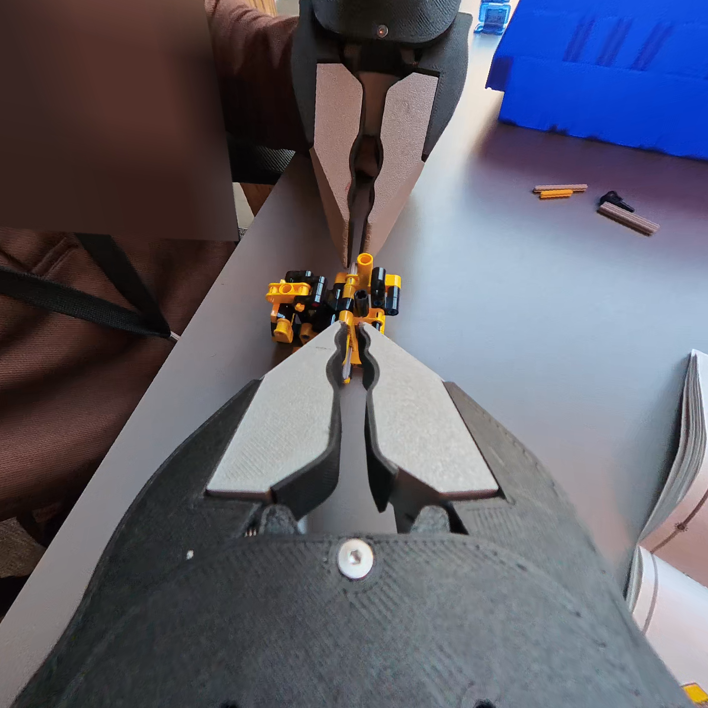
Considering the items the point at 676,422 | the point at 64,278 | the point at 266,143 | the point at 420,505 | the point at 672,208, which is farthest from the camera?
the point at 266,143

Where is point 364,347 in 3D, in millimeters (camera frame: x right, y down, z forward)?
(4, -3, 119)

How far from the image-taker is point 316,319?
0.168 meters

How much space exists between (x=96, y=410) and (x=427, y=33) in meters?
0.293

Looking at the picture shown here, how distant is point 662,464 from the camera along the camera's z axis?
0.150m

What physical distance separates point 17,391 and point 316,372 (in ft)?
0.648

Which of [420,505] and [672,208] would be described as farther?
[672,208]

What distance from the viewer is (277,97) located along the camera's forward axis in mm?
254

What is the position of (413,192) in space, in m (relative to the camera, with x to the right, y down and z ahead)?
(0.050, -0.137, 0.253)

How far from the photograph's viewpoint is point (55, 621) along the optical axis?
13.6 centimetres

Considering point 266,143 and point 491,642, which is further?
point 266,143

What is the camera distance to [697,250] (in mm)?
207

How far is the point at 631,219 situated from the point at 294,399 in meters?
0.278

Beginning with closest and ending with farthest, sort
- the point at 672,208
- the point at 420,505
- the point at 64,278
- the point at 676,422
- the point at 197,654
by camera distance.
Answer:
the point at 197,654, the point at 420,505, the point at 676,422, the point at 64,278, the point at 672,208

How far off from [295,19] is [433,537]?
0.346 m

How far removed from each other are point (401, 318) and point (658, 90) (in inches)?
10.22

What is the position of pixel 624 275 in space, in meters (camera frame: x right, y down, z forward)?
(0.182, -0.053, 0.202)

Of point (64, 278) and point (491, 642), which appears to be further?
point (64, 278)

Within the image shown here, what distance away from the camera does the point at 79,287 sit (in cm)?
18.9

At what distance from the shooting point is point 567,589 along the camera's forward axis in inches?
1.97

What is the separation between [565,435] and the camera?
0.159 m

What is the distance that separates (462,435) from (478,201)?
0.232 meters

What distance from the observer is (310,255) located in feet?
0.751
